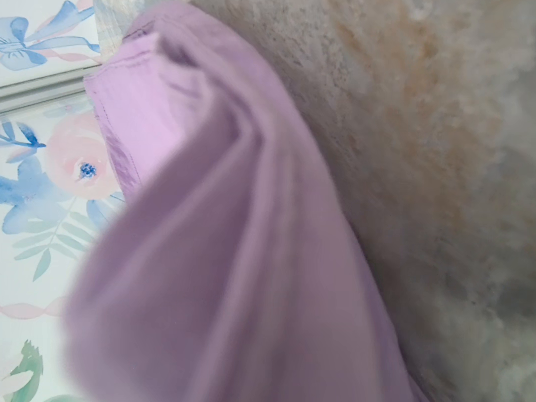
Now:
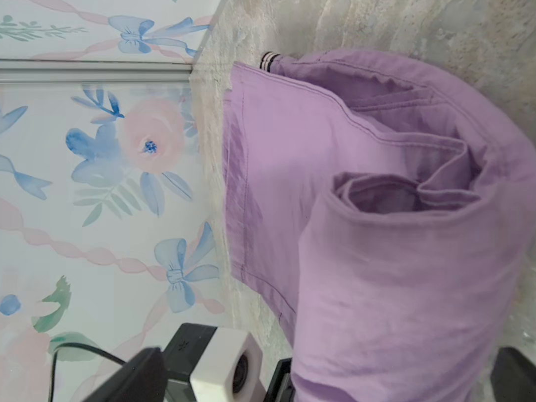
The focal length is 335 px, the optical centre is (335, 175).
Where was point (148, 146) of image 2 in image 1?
[85, 170]
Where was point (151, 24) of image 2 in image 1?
[25, 22]
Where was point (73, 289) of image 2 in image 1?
[43, 351]
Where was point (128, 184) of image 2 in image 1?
[74, 218]
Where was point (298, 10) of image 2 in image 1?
out of view
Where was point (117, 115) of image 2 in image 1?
[36, 145]
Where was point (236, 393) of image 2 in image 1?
moved
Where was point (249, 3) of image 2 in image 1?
out of view
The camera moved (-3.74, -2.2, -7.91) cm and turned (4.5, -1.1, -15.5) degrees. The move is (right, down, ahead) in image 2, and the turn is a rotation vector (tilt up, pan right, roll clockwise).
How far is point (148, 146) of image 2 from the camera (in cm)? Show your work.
Same point in image 1: (85, 170)
Lens distortion: small
With the camera's turn undone = (85, 170) rotated by (-4.5, 1.1, 15.5) degrees = (103, 131)
Shift in x = 103 - 148 = -45 px
Pixels from centre = 103 - 335 = -232 px
Depth = (focal length * move right - pixels from centre * move ahead) / shift = (335 * (-3.74) - (-232) * (-7.91)) / (-45) = (-1252.9 - 1835.12) / (-45) = -3088.02 / (-45) = 68.6 cm
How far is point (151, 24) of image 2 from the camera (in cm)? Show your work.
Same point in image 1: (25, 22)
Lens distortion: small, but non-square pixels can throw off triangulation
Depth ≈ 51.7 cm
